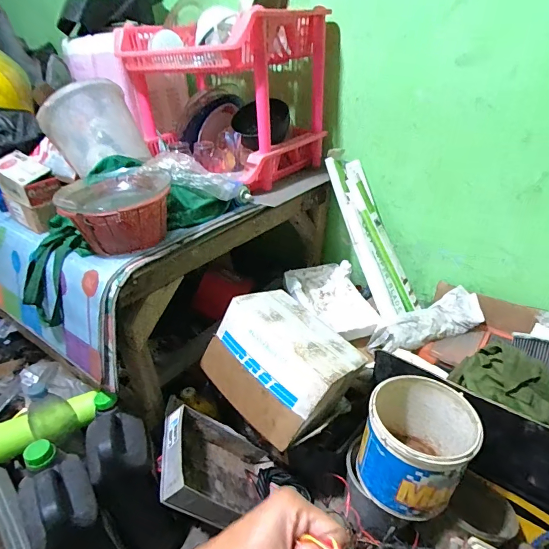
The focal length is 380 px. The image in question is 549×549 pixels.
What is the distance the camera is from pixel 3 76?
0.915 meters

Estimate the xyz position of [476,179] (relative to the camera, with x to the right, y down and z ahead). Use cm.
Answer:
(46.5, -21.5, 91.3)

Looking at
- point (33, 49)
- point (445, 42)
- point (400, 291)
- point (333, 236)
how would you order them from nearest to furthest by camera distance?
point (445, 42) → point (400, 291) → point (333, 236) → point (33, 49)

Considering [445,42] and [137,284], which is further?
[445,42]

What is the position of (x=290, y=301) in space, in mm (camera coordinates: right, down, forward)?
(37, 67, 888)

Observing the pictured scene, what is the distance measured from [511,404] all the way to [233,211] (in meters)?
0.690

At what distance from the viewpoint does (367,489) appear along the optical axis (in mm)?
698

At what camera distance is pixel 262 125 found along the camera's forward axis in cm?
85.8

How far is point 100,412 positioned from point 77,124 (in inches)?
25.48

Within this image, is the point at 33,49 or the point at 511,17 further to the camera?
the point at 33,49

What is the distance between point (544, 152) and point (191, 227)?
0.744 metres

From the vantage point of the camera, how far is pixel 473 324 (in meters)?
0.947

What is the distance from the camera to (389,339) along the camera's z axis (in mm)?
936

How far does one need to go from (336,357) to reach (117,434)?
1.482 feet

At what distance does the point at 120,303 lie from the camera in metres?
0.656

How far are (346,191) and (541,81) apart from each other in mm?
423

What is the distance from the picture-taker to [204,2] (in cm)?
97.2

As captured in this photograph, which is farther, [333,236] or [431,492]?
[333,236]

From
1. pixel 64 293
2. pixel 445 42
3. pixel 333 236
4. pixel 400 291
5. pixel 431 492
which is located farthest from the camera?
pixel 333 236

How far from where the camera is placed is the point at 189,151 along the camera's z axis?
1.030m

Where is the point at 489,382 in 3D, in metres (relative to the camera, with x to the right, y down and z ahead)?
(0.425, 0.216, 0.752)

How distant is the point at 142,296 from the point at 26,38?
1.478m

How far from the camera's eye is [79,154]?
91.4 centimetres
